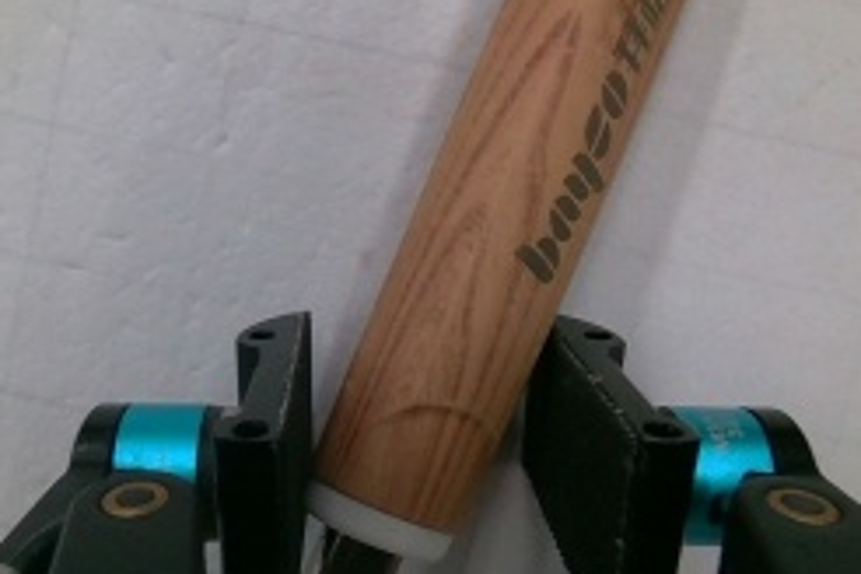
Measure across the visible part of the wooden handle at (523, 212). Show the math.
True size ≈ 1.8 cm
Endpoints: (433, 175), (585, 238)
Apparent size = √((585 − 433)² + (238 − 175)²) = 165 px
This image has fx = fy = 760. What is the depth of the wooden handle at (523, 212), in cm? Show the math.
Depth = focal length × true size ÷ apparent size = 760 × 1.8 ÷ 165 = 8.3 cm
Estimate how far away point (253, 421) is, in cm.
7.1
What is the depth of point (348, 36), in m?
0.108
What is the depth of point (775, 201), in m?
0.108
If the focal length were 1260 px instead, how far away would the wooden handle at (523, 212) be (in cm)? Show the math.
Depth = focal length × true size ÷ apparent size = 1260 × 1.8 ÷ 165 = 13.7 cm
